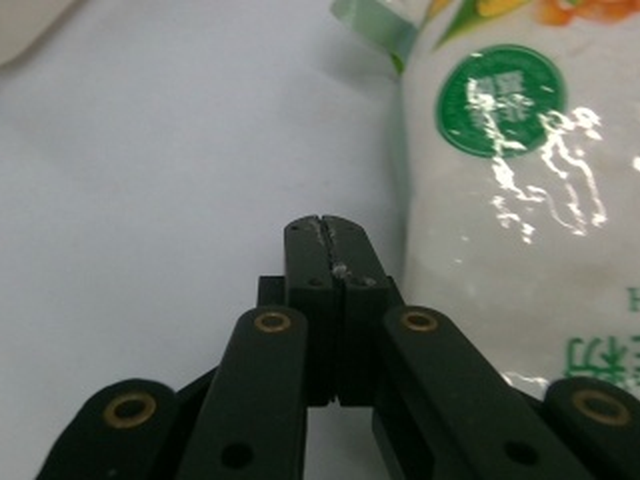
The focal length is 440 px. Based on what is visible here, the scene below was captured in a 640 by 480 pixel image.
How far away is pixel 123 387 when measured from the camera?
0.061 meters

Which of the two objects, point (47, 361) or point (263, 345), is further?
point (47, 361)

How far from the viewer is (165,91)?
15.4 cm

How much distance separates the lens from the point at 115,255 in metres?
0.131

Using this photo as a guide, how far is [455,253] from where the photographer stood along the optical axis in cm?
10.5

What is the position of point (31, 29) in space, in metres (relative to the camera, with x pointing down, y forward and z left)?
(-0.080, 0.157, 0.109)

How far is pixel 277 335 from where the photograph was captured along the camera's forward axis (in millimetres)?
70

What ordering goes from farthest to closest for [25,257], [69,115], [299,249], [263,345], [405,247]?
[69,115] > [25,257] > [405,247] > [299,249] > [263,345]

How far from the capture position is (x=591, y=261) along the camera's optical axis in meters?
0.108

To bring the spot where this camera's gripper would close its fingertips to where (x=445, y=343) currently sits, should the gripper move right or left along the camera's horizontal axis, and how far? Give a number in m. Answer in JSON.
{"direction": "right", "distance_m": 0.017}

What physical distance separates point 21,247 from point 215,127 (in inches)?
2.96

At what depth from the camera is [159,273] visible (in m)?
0.127

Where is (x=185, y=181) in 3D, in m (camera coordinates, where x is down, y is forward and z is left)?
(-0.019, 0.139, 0.044)

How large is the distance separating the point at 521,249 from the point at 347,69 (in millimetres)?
82

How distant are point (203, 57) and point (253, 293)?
0.094m

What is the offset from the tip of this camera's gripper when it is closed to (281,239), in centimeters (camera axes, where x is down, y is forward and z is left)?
(-0.7, 1.4, 1.4)

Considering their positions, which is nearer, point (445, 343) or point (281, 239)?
point (445, 343)

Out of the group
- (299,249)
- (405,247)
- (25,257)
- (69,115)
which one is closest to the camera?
(299,249)

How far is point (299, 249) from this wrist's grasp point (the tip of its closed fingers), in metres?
0.022

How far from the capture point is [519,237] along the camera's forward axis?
0.111m

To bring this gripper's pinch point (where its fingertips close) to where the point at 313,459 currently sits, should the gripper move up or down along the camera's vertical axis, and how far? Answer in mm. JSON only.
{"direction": "down", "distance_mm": 46}

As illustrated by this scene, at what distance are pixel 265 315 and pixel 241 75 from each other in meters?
0.108

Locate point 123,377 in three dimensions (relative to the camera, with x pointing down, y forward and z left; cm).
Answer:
(3.8, 11.7, 5.5)

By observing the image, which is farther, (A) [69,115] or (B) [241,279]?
(A) [69,115]

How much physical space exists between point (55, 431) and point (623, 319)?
14.7 centimetres

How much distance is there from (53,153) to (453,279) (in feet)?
0.465

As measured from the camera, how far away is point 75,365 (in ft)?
0.393
